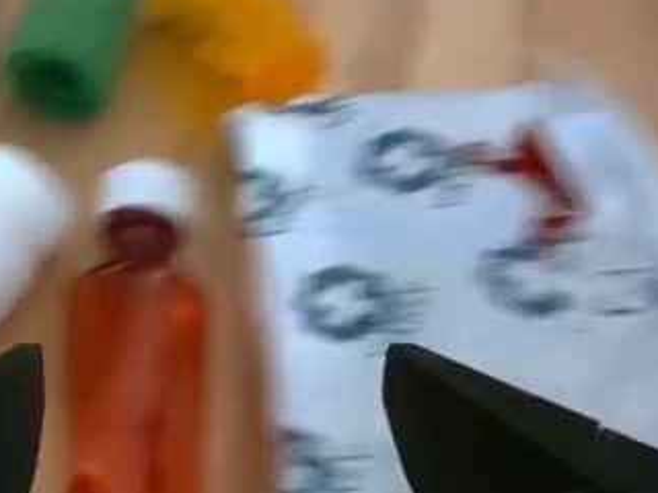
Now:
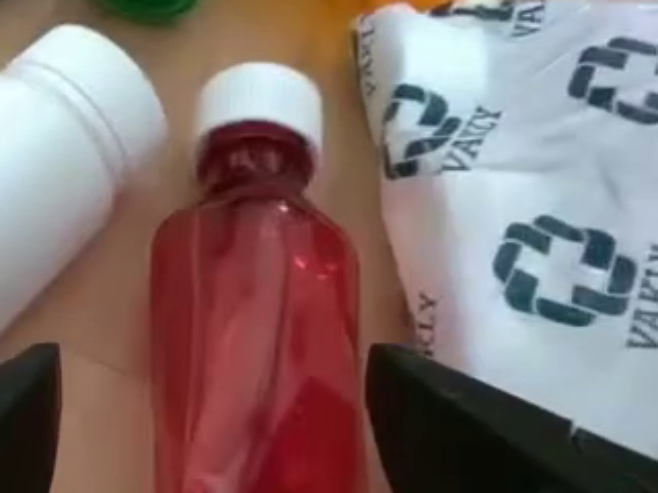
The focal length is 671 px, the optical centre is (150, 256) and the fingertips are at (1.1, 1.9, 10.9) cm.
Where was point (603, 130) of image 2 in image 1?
[384, 198]
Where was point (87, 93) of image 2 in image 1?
[9, 200]
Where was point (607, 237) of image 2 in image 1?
[385, 277]
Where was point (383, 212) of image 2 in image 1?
[238, 261]
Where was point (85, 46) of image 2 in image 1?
[7, 167]
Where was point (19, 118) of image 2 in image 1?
out of view
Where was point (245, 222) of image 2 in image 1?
[130, 284]
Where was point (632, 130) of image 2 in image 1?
[403, 198]
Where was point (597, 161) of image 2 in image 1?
[378, 222]
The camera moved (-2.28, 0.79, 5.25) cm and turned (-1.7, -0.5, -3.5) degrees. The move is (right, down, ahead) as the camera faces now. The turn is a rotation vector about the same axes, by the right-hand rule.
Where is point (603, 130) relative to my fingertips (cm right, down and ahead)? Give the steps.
In image 1: (384, 198)
Lens distortion: small
Corrected for the turn = (384, 198) rotated by (1.7, 0.5, 3.5) degrees = (395, 192)
Disparity in x = 395 − 603 = -208 px
Pixels from centre = 395 − 150 = 245 px
Depth = (focal length × move right − pixels from centre × move ahead) / disparity = (671 × (-2.28) − 245 × 5.25) / (-208) = (-1529.88 − 1286.25) / (-208) = -2816.13 / (-208) = 13.5 cm
Right of the camera = (x − centre x) × depth / focal length = (603 − 150) × 13.5 / 671 = 9.1 cm
Down from the camera = (y − centre y) × depth / focal length = (130 − 256) × 13.5 / 671 = -2.5 cm
Offset = (right, down, depth) − fingertips = (9.1, -2.5, 13.5) − (1.1, 1.9, 10.9) = (8.0, -4.4, 2.6) cm
Between the fingers? no
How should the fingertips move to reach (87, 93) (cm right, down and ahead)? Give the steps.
In image 1: (9, 200)
Lens distortion: small
Corrected for the turn = (9, 200) rotated by (1.7, 0.5, 3.5) degrees = (19, 172)
Disparity in y = 172 − 93 = 79 px
Pixels from centre = 172 − 256 = -84 px
Depth = (focal length × move down − pixels from centre × move ahead) / disparity = (671 × 0.79 − (-84) × 5.25) / 79 = (530.09 − (-441)) / 79 = 971.09 / 79 = 12.3 cm
Right of the camera = (x − centre x) × depth / focal length = (87 − 150) × 12.3 / 671 = -1.2 cm
Down from the camera = (y − centre y) × depth / focal length = (93 − 256) × 12.3 / 671 = -3.0 cm
Offset = (right, down, depth) − fingertips = (-1.2, -3.0, 12.3) − (1.1, 1.9, 10.9) = (-2.3, -4.9, 1.4) cm
Between the fingers? no
